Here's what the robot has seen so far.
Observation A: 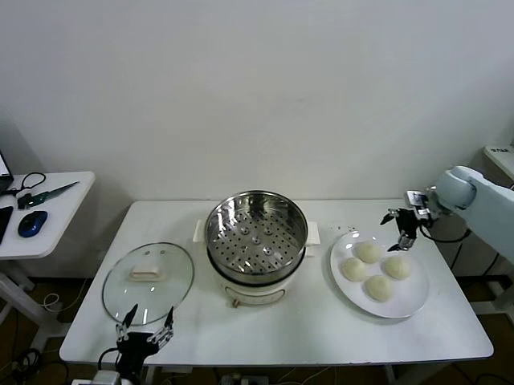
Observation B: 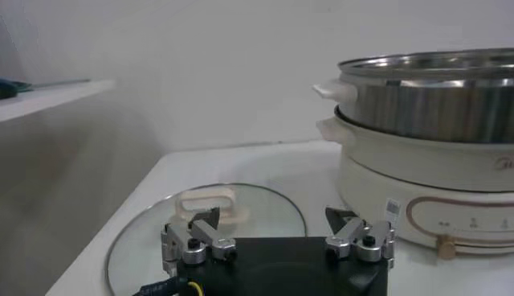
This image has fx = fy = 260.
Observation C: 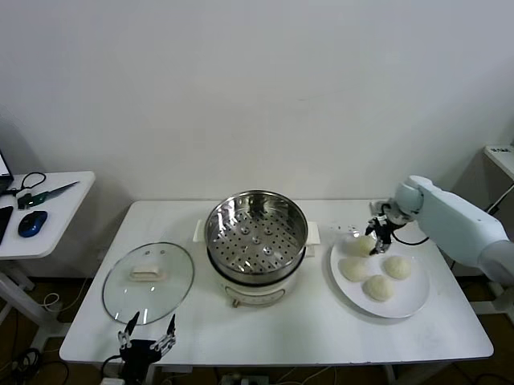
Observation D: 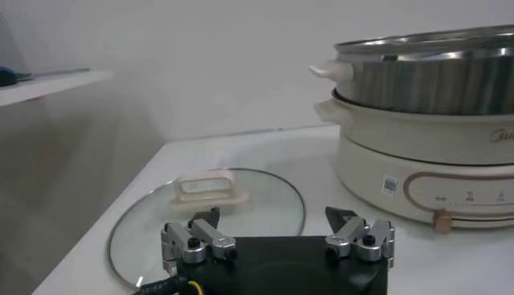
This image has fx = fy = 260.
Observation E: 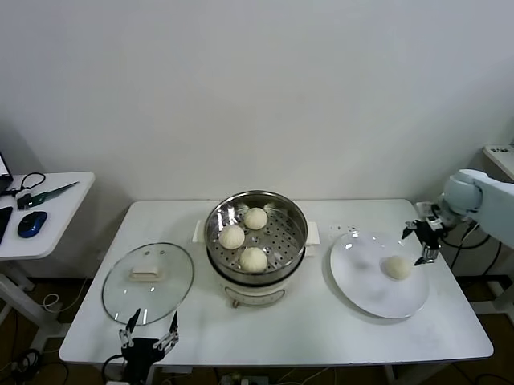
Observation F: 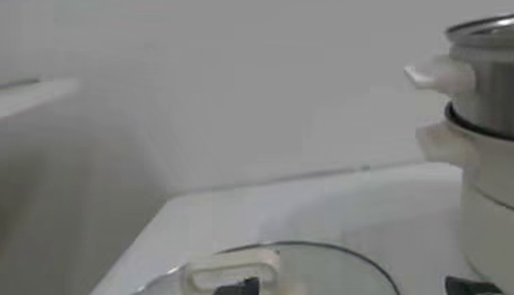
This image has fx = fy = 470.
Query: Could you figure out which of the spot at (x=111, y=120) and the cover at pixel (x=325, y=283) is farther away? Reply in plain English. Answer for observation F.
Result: The spot at (x=111, y=120), by depth.
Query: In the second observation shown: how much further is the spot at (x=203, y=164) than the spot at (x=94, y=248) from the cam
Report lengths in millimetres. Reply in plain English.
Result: 258 mm more distance.
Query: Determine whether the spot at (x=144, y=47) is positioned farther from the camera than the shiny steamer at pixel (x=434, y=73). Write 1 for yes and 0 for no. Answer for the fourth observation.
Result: 1
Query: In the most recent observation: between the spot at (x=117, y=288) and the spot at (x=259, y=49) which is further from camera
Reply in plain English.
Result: I'd go with the spot at (x=259, y=49).
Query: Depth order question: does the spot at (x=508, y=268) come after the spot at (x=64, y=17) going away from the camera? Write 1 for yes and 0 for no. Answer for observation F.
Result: 0
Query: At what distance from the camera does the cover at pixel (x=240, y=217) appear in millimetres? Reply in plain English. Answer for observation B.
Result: About 375 mm.
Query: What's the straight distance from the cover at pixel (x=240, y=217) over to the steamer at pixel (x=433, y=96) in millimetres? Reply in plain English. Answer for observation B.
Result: Straight line: 274 mm.
